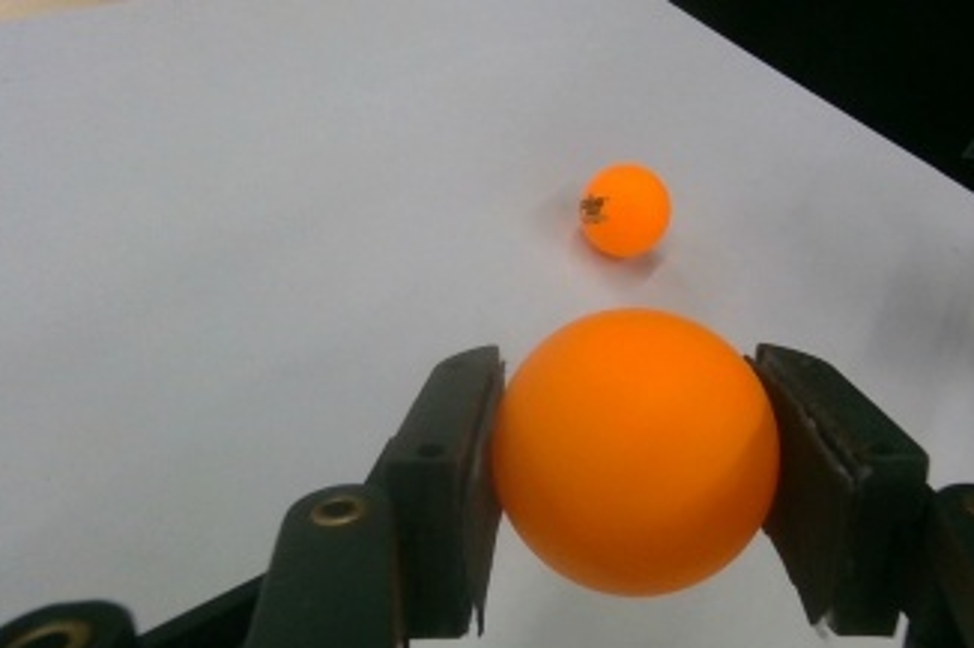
> Does a 0.02 metres opening suffice to grasp the orange ball seen at (x=622, y=207) across its width? (Y/N)
N
> What's the depth to the orange ball seen at (x=622, y=207)?
0.269 metres
